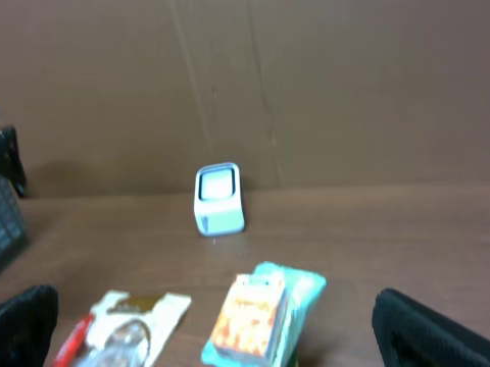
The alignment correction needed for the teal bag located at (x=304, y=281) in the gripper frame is 8.8 cm right and 16.0 cm down.
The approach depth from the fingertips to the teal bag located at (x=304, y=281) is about 19.2 cm.
